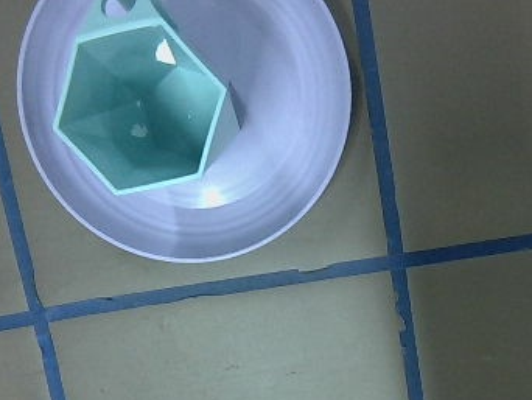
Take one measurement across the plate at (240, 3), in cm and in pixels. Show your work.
Actual size ≈ 20.1 cm
Edges: (17, 90), (350, 90)
Apparent size = 350 − 17 = 333 px
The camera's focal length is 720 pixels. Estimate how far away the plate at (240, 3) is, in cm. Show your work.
Distance from the camera = focal length × actual size ÷ apparent size = 720 × 20.1 ÷ 333 = 43.5 cm
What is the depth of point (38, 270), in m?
0.479
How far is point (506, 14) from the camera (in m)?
0.437
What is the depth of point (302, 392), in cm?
48.9
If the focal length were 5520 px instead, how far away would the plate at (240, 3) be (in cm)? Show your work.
Distance from the camera = focal length × actual size ÷ apparent size = 5520 × 20.1 ÷ 333 = 333.2 cm
